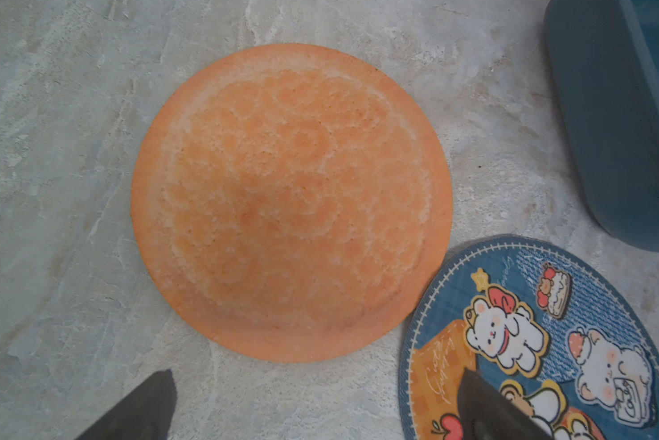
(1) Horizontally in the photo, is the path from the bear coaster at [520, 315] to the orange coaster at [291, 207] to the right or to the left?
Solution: left
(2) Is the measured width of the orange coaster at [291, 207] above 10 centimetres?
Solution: yes
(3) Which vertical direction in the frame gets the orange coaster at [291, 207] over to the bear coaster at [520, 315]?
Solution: down
